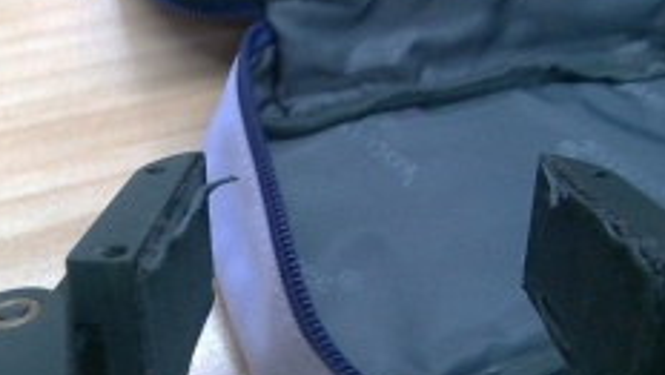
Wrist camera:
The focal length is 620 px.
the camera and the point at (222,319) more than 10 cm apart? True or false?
true
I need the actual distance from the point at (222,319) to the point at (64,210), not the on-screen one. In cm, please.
5.2 cm
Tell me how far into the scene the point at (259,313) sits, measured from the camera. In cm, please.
13.9 cm
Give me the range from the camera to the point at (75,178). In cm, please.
17.3 cm
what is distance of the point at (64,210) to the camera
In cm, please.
16.8 cm
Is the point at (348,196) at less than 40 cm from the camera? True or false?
true
